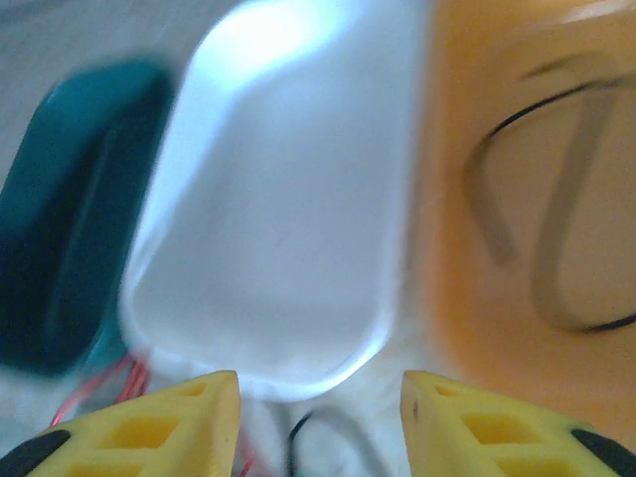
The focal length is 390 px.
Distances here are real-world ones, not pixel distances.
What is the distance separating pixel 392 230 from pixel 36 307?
309mm

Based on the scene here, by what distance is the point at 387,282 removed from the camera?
23.4 cm

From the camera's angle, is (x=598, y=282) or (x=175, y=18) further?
(x=175, y=18)

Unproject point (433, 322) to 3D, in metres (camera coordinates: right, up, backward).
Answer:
(0.065, -0.045, -0.220)

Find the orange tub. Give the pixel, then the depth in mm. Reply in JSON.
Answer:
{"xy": [457, 120], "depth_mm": 246}

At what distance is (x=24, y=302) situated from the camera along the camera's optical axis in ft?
1.068

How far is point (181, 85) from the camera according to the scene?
26.7 cm

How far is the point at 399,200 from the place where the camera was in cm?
24.4

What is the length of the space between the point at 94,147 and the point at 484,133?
13.61 inches

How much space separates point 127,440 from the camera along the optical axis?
0.225 ft

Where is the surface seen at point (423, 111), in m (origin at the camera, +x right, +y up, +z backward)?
(0.051, 0.064, -0.189)

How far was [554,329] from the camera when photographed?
19.3cm

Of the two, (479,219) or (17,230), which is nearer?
(479,219)

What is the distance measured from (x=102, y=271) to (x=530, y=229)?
1.066ft

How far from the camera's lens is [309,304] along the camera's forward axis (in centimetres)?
25.1

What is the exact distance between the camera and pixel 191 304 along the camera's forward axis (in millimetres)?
268

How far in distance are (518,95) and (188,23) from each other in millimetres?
334
